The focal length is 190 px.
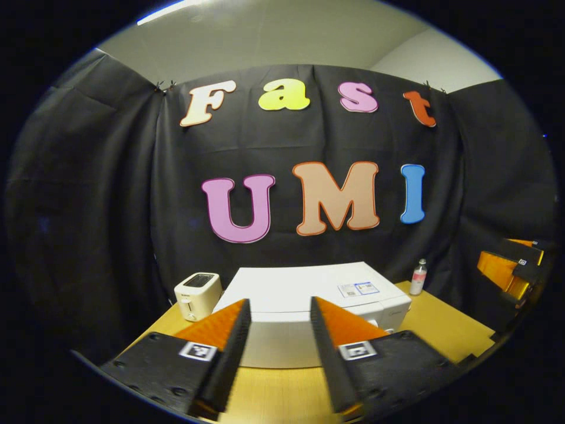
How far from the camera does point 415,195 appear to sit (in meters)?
0.652

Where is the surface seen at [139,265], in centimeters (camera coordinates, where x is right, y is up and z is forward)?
(-61.8, -25.6, 60.7)

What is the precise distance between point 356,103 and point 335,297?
0.849 metres

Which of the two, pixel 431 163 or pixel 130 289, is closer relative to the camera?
pixel 130 289

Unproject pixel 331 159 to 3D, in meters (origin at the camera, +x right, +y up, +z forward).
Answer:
(0.186, 0.229, 0.678)

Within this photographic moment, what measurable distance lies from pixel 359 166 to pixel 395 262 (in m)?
0.471

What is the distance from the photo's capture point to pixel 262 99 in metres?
0.667

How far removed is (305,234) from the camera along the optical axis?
68.1 cm

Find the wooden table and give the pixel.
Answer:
(432, 330)

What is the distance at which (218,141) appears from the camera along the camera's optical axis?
0.680 m

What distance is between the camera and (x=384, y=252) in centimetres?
67.7

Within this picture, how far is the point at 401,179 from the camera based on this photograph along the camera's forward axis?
672 mm

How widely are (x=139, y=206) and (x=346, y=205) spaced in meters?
0.854

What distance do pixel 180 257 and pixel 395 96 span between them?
1.370 metres

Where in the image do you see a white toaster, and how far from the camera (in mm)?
[198,295], 479 mm

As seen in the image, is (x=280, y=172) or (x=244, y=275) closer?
(x=244, y=275)

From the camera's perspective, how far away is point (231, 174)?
2.249 ft

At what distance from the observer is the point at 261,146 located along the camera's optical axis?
67.7cm

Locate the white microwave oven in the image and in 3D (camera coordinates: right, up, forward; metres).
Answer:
(303, 288), at (0.045, -0.184, 0.365)

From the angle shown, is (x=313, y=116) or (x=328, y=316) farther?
(x=313, y=116)

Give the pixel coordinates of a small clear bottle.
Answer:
[419,277]
